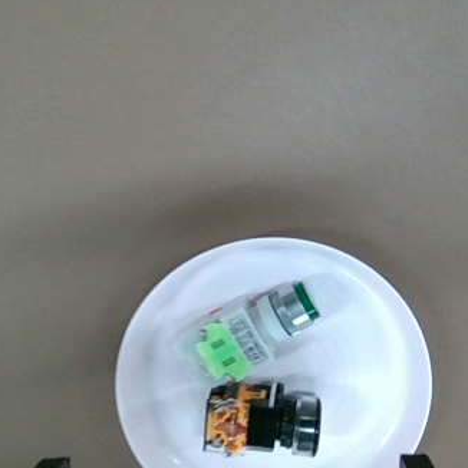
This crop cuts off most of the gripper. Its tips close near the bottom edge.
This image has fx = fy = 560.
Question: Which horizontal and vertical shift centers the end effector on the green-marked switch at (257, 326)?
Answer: Right: 4 millimeters, up: 8 millimeters.

